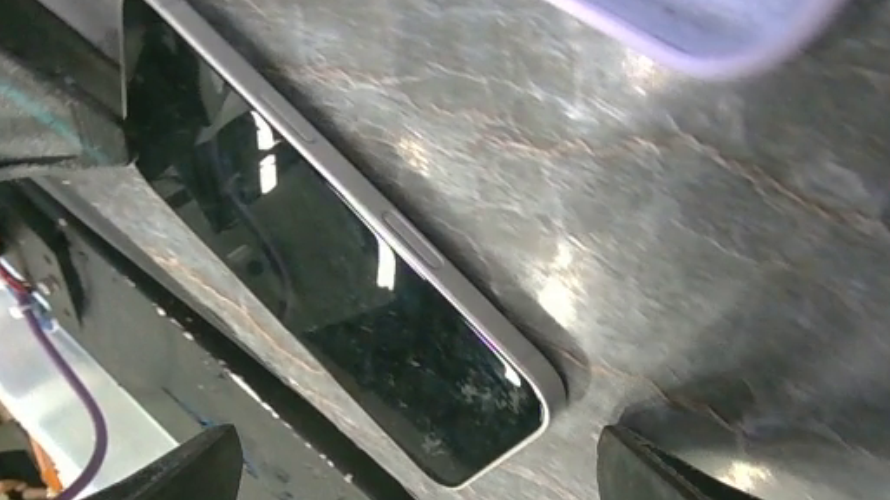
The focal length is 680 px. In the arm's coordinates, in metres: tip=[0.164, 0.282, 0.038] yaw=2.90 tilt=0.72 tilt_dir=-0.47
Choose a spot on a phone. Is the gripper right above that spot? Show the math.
Phone: pixel (417, 344)
Spot straight below the gripper: (477, 386)
Error right in the picture ≈ -0.018 m
Error up in the picture ≈ 0.004 m
Picture right, in the arm's axes = (cos(yaw), sin(yaw)) = (cos(2.90), sin(2.90)) = (-0.971, 0.239)
Picture up, in the arm's axes = (-sin(yaw), cos(yaw)) = (-0.239, -0.971)
Move = error right * picture right + error up * picture up = -0.018 * (-0.971, 0.239) + 0.004 * (-0.239, -0.971) = (0.017, -0.008) m
New position = tip + move = (0.164, 0.282) + (0.017, -0.008) = (0.181, 0.274) m
Distance to move = sqrt(0.017^2 + (-0.008)^2) = 0.019 m
Lined up (within 0.02 m)? 0.019 < 0.02, so yes
